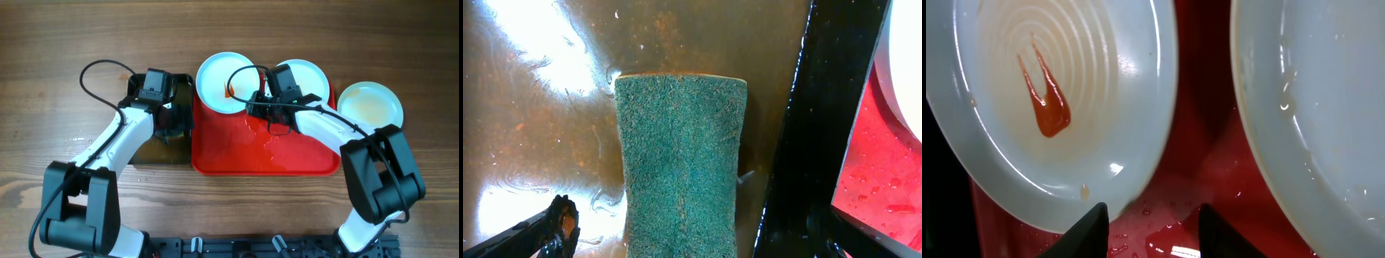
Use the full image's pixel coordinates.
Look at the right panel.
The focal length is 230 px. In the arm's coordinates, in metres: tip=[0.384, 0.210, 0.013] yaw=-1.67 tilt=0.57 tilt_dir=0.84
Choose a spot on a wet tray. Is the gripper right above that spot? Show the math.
Wet tray: at (1206, 166)
Where the gripper would land: (1172, 195)
Error right in the image ≈ 0.015 m
Error up in the image ≈ 0.017 m
Image right, in the arm's axes = (cos(yaw), sin(yaw)) = (cos(-1.67), sin(-1.67)) = (-0.099, -0.995)
Image up, in the arm's axes = (-sin(yaw), cos(yaw)) = (0.995, -0.099)
Move = error right · image right + error up · image up = 0.015 · (-0.099, -0.995) + 0.017 · (0.995, -0.099) = (0.015, -0.017) m
Target = tip + move = (0.384, 0.210) + (0.015, -0.017) = (0.399, 0.193) m
Distance to move = √(0.015² + (-0.017)²) = 0.023 m
Lined up (within 0.02 m)? 0.023 ≥ 0.02, so no
